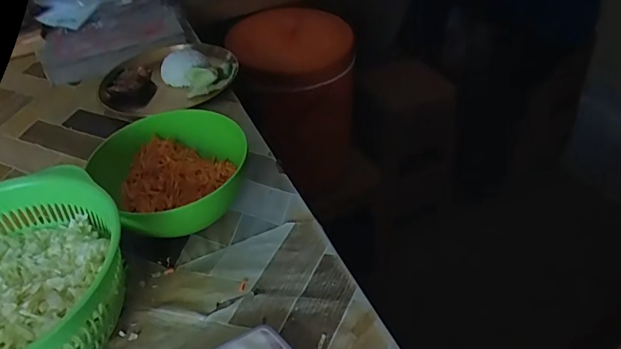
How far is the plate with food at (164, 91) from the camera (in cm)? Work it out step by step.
Endpoints: (97, 92), (238, 65)
True size ≈ 25.5 cm
Size in the image = √((238 − 97)² + (92 − 65)²) = 144 px
Focal length ≈ 430 px
Distance from the camera = focal length × true size / size in the image = 430 × 25.5 / 144 = 76.1 cm
